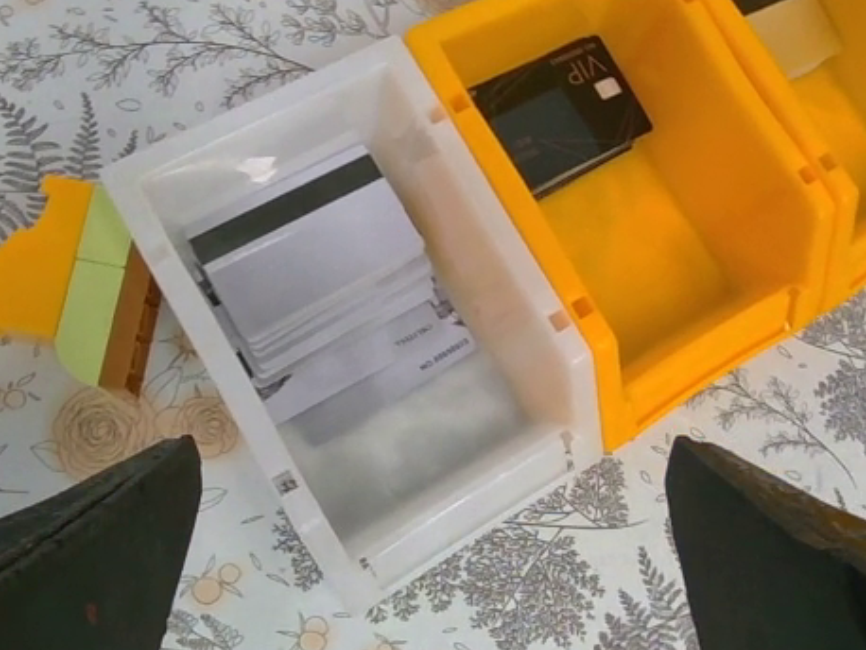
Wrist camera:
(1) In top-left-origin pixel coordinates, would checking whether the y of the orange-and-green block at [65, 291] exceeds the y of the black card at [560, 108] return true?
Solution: yes
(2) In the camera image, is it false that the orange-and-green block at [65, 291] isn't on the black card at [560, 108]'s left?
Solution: yes
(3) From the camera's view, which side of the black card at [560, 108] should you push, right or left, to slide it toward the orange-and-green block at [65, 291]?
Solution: right
